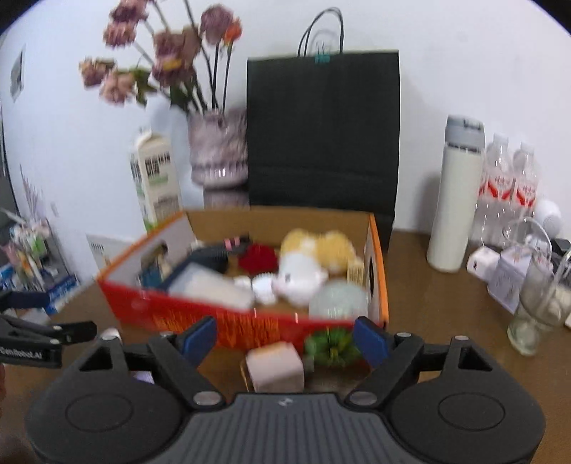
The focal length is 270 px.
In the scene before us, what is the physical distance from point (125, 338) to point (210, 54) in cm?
45.2

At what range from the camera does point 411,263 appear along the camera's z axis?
398 millimetres

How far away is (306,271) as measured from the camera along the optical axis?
0.309 meters

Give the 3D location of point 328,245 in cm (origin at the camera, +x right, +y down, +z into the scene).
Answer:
(5.6, -1.5, 35.0)

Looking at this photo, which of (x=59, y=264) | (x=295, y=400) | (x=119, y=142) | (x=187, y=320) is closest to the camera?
(x=295, y=400)

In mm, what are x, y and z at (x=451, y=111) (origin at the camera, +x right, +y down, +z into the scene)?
(304, -267, 365)

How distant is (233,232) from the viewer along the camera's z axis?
1.489 ft

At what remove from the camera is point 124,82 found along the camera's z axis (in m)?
0.325

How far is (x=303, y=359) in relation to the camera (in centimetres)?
23.3

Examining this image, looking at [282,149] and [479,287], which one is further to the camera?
[282,149]

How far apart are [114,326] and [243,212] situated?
270 mm

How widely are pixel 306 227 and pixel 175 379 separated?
36.9cm

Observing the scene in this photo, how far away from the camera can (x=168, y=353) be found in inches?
2.95

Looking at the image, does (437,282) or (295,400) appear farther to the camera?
(437,282)

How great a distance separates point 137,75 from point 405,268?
0.587m

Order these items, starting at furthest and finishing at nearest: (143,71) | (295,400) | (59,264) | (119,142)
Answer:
1. (59,264)
2. (119,142)
3. (143,71)
4. (295,400)

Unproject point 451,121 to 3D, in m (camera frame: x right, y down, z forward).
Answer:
(0.228, -0.186, 0.280)

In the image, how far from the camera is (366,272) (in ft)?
1.165

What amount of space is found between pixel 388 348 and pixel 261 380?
132mm

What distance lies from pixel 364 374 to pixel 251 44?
23.67 inches

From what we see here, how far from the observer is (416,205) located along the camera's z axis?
1.582 feet

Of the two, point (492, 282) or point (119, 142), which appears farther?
point (119, 142)

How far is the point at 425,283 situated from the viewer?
35.0 cm
